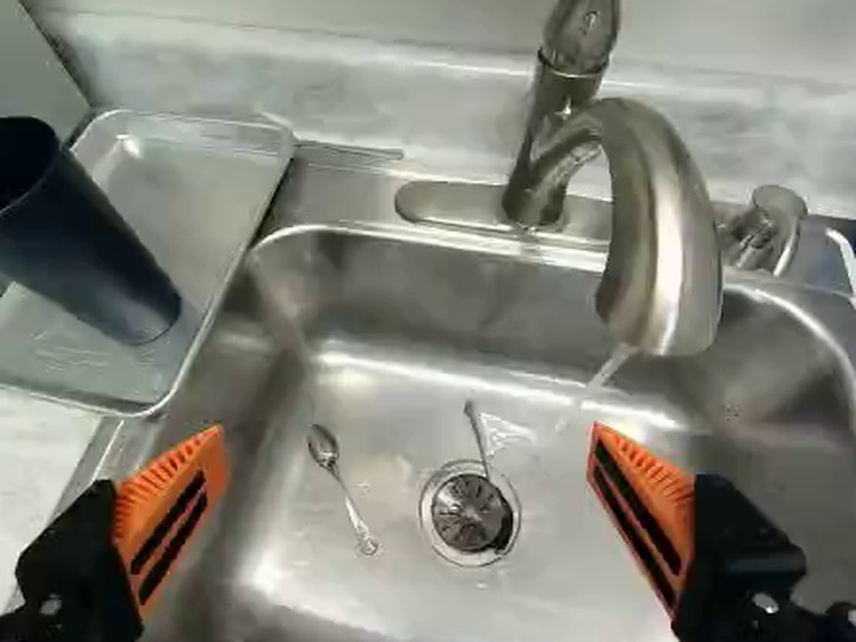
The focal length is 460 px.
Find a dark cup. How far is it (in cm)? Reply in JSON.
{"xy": [56, 228], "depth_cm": 27.6}
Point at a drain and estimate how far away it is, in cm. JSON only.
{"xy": [467, 515], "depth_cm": 52.6}
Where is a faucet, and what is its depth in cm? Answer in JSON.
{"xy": [656, 228], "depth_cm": 19.5}
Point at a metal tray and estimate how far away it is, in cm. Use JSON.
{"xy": [216, 243], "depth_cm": 44.7}
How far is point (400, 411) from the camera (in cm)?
57.8
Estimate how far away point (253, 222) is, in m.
0.427
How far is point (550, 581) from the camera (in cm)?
48.8
